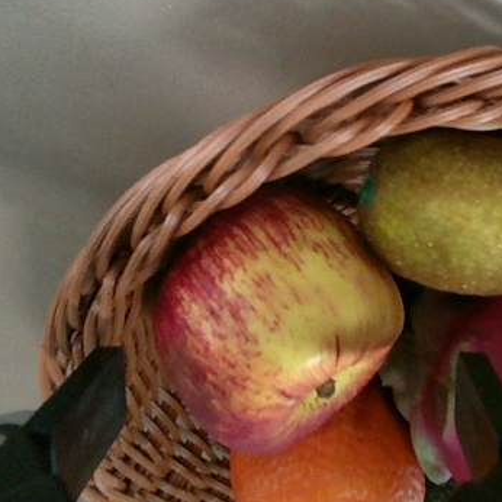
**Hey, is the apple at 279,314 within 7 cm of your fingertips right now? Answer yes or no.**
Yes

